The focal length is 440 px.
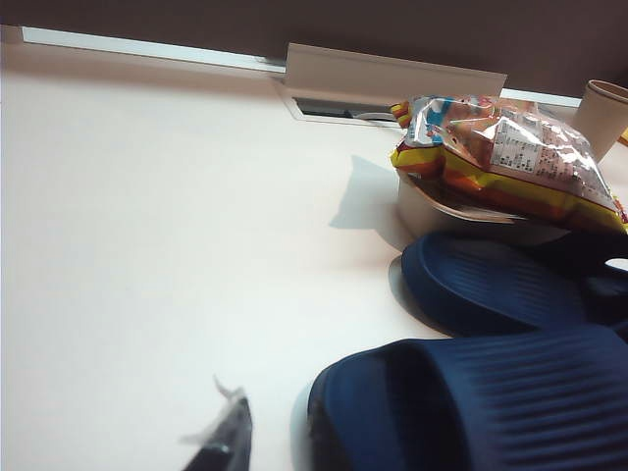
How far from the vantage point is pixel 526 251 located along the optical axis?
13.66 inches

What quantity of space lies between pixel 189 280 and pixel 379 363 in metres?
0.13

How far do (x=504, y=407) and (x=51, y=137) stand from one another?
387 millimetres

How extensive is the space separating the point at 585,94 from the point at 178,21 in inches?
20.89

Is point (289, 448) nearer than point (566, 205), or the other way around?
point (289, 448)

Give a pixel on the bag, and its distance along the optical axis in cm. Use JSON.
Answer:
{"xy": [500, 158], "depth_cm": 32.2}

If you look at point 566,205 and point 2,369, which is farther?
point 566,205

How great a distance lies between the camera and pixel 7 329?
0.740 feet

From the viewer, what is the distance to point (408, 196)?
36.8 centimetres

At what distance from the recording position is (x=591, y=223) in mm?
315

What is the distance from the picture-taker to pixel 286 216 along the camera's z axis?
14.18 inches

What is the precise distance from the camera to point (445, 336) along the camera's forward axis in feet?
0.95

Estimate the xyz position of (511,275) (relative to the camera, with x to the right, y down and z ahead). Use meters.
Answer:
(0.136, 0.028, 0.321)

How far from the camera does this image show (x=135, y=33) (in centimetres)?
54.4

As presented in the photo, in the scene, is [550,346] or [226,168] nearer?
[550,346]

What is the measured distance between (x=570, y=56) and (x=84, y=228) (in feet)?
2.67

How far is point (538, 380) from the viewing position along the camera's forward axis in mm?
192

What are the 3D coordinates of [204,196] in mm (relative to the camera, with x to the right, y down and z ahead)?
(-94, -32, 356)

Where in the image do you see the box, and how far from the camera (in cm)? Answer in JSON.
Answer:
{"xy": [417, 201], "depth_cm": 35.3}
